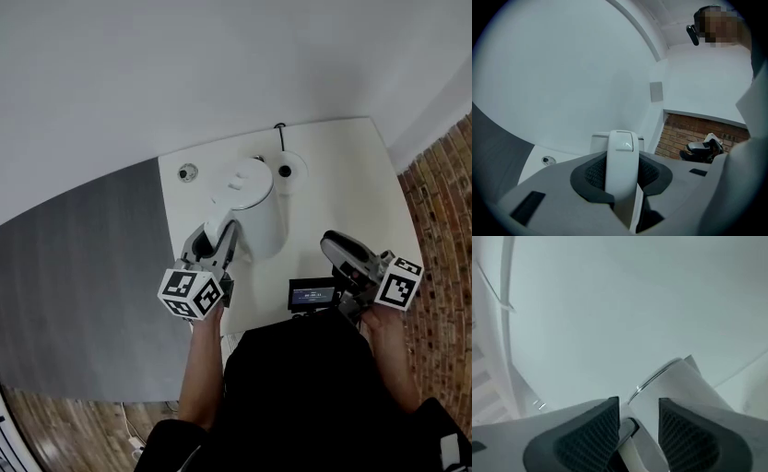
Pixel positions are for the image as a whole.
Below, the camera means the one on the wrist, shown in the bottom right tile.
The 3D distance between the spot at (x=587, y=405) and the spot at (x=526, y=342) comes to 1.282 m.
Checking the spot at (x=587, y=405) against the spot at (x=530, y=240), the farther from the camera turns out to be the spot at (x=530, y=240).
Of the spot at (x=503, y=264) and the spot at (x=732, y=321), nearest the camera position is the spot at (x=732, y=321).
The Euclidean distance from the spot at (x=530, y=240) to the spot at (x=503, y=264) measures 0.351 m.
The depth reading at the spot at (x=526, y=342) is 1.169 m.
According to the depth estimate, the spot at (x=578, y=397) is 1.086 m from the camera.
